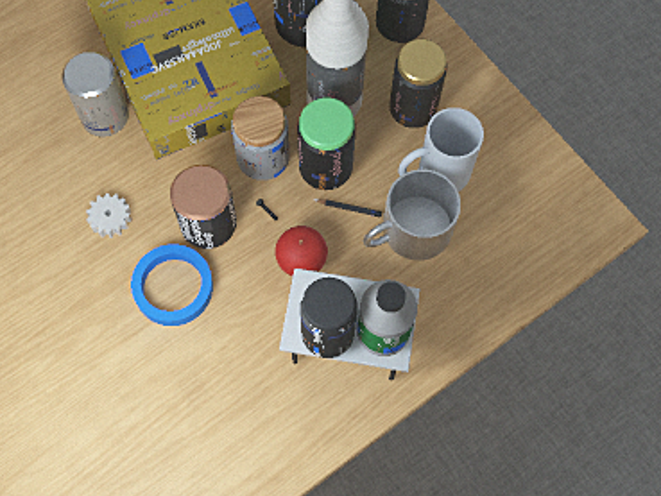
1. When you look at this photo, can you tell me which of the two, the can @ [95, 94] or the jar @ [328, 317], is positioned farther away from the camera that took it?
The can.
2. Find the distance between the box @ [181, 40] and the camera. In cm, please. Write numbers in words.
One hundred thirty-nine centimetres.
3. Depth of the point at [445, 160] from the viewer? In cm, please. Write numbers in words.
One hundred twenty-nine centimetres.
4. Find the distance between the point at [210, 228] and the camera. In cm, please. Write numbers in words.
One hundred twenty-nine centimetres.
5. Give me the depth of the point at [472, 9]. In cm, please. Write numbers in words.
Two hundred thirty-four centimetres.
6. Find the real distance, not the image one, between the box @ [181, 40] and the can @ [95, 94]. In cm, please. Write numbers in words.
Sixteen centimetres.
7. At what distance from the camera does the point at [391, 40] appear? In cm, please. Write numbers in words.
One hundred forty-six centimetres.
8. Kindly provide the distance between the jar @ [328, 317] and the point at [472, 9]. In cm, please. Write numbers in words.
One hundred forty-two centimetres.
